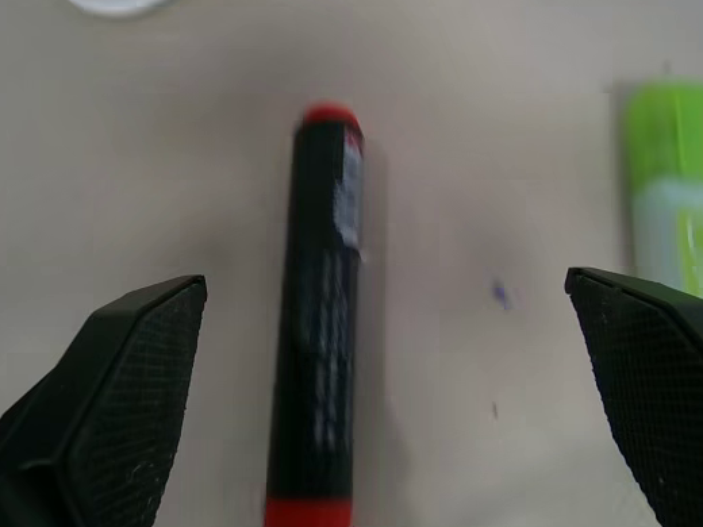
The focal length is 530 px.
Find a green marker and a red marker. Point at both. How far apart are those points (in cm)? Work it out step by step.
Green marker: at (687, 211), depth ≈ 14.6 cm
Red marker: at (319, 327), depth ≈ 13.1 cm
Gap across the image ≈ 10.5 cm
Depth gap = 14.6 - 13.1 = 1.5 cm
Total distance = √(gap across the image² + depth gap²) = √(10.5² + 1.5²) = 10.6 cm
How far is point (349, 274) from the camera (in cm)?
13.8
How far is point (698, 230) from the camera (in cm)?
14.4
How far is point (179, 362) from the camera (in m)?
0.087
